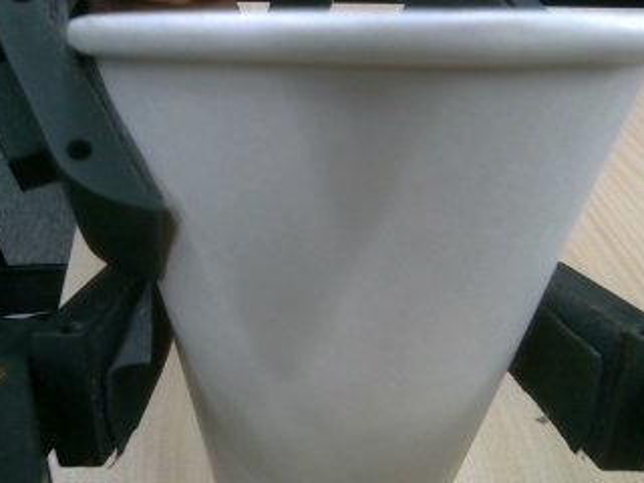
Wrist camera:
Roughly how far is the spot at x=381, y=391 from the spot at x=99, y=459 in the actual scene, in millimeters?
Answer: 43
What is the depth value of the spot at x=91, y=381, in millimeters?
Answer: 60
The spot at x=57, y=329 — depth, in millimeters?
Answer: 59
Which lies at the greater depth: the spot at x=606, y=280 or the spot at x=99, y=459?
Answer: spot at x=606, y=280
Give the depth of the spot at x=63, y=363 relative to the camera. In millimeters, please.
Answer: 58
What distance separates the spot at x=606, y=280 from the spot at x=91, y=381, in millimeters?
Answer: 259
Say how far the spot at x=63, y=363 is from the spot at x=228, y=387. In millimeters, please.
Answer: 23
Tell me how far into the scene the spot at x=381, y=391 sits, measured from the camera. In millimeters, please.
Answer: 61
